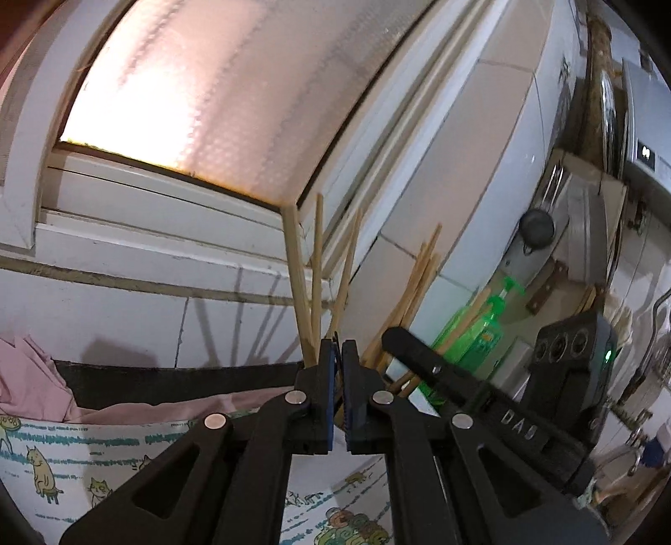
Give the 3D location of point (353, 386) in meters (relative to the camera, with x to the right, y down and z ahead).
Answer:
(0.007, 0.039, 0.088)

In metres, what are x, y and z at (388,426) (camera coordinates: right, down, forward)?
(0.017, 0.047, 0.071)

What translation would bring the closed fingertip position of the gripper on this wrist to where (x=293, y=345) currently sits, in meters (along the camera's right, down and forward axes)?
(-0.049, 0.046, 0.176)

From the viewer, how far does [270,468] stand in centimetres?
4.9

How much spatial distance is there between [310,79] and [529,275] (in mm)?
454

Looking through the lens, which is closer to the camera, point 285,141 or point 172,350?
point 172,350

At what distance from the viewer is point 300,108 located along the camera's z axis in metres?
0.239

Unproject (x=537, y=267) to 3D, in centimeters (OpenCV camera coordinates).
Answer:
(36.4, -2.2, 35.4)

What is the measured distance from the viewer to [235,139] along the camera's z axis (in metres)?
0.221

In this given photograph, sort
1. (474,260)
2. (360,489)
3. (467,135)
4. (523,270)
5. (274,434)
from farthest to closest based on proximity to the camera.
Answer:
1. (523,270)
2. (474,260)
3. (467,135)
4. (360,489)
5. (274,434)

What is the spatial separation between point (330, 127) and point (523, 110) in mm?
236

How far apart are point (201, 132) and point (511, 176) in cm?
34.4

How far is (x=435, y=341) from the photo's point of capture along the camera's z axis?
15.85 inches

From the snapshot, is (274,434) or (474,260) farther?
(474,260)

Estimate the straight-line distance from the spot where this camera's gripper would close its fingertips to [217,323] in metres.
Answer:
0.135

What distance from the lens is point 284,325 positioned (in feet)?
0.913

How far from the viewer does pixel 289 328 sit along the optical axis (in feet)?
0.940

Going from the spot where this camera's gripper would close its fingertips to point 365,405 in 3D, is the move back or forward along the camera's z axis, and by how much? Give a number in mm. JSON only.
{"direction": "back", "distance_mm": 52}

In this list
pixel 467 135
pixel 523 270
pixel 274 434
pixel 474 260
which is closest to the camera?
pixel 274 434

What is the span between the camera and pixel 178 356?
202 millimetres

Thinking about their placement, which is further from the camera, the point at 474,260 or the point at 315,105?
the point at 474,260

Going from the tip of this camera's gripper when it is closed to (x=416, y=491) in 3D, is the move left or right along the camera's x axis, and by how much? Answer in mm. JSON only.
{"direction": "right", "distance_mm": 19}

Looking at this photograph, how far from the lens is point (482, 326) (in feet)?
1.166

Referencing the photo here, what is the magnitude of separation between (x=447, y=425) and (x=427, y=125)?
30.3cm

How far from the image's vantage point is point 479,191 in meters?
0.221

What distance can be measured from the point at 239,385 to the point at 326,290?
0.151 m

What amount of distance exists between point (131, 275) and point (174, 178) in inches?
4.13
